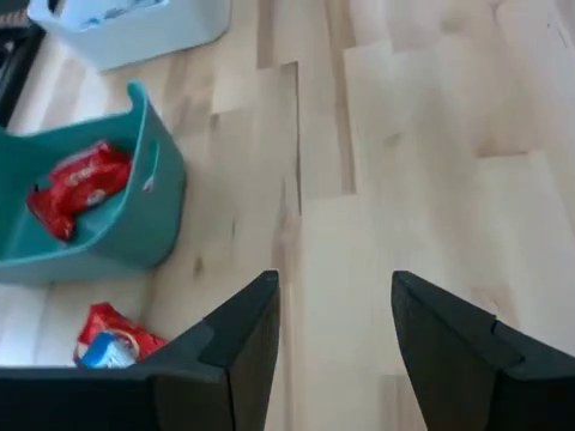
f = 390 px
Check which of the spot at pixel (457, 369) and the spot at pixel (398, 304) is farther from the camera. Answer: the spot at pixel (398, 304)
I need to know which of the spot at pixel (188, 107) and the spot at pixel (466, 86) is farther from the camera. Answer: the spot at pixel (188, 107)
am i right that the spot at pixel (151, 311) is further from camera than the spot at pixel (562, 201)
Reply YES or NO. Answer: YES
Given 20 inches, is the spot at pixel (89, 365) nearer the camera than that? Reply YES or NO. Answer: YES
